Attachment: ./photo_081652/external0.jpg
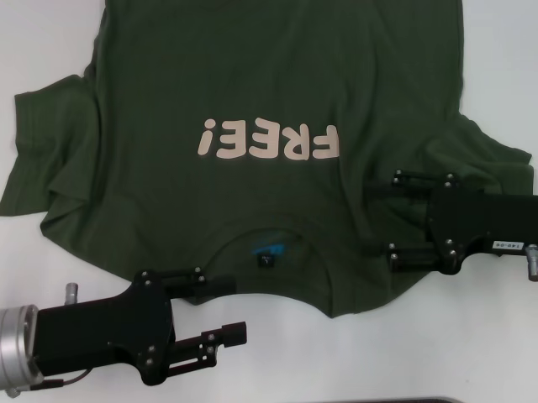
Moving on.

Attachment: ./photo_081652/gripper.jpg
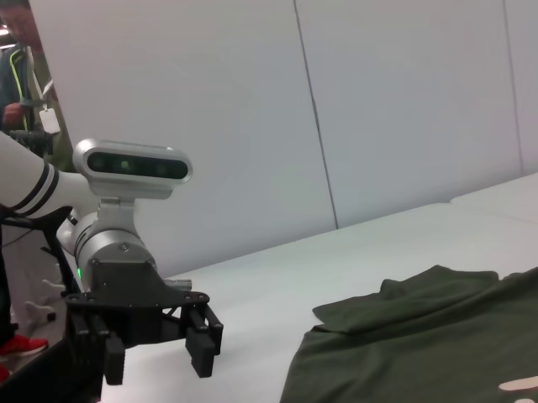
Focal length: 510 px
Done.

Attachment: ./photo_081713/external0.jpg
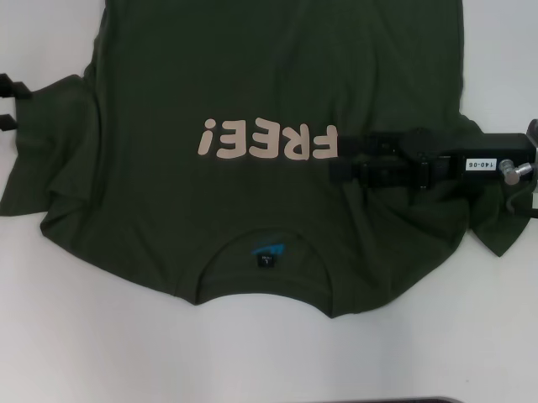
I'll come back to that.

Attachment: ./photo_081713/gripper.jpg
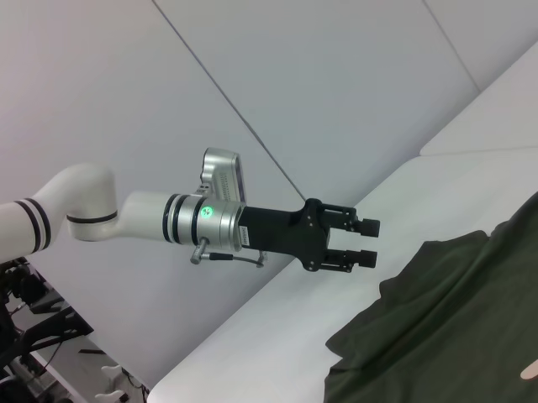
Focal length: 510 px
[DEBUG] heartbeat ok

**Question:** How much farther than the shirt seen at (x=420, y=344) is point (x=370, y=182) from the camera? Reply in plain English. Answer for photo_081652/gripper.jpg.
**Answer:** The depth of point (x=370, y=182) exceeds that of the shirt seen at (x=420, y=344) by 491 mm.

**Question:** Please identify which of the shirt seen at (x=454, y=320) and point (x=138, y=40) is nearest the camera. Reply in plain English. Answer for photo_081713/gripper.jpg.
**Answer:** Of the two, the shirt seen at (x=454, y=320) and point (x=138, y=40), the one nearest the camera is the shirt seen at (x=454, y=320).

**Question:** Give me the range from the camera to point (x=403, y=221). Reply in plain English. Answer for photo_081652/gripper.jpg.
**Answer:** As far as I can tell, point (x=403, y=221) is 877 mm from the camera.

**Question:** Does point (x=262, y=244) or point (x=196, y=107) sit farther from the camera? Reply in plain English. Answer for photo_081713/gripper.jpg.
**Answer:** Of point (x=262, y=244) and point (x=196, y=107), the camera is farther from point (x=196, y=107).

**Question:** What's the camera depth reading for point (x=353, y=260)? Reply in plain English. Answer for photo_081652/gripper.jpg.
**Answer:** Point (x=353, y=260) is at a depth of 739 mm.

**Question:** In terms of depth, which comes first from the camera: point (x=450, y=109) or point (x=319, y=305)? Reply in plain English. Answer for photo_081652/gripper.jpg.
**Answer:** Point (x=450, y=109) and point (x=319, y=305) differ in depth, and the closer of them is point (x=319, y=305).

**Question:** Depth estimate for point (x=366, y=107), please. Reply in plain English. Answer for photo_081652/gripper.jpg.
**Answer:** Looking through the camera, point (x=366, y=107) is about 919 mm away.

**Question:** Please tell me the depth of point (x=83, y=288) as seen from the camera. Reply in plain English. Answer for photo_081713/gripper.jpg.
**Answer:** The camera depth at point (x=83, y=288) is 823 mm.

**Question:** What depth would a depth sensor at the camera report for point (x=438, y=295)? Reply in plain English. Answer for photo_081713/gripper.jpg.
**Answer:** As far as I can tell, point (x=438, y=295) is 480 mm from the camera.

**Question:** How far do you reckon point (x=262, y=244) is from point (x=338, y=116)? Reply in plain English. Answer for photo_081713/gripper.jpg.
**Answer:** The direct distance between point (x=262, y=244) and point (x=338, y=116) works out to 415 mm.

